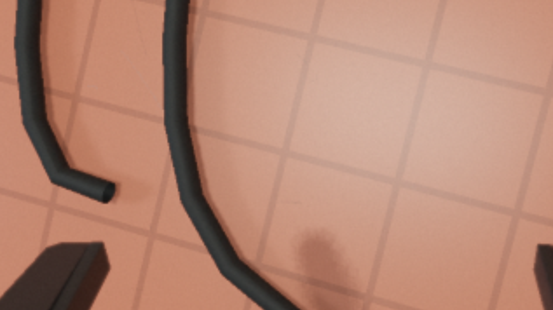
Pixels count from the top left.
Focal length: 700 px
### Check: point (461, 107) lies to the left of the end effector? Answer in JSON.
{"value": false}

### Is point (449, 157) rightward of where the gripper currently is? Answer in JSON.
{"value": true}

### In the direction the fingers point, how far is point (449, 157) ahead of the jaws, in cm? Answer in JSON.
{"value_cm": 6}

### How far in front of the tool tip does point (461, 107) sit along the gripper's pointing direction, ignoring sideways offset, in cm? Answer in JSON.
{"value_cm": 7}

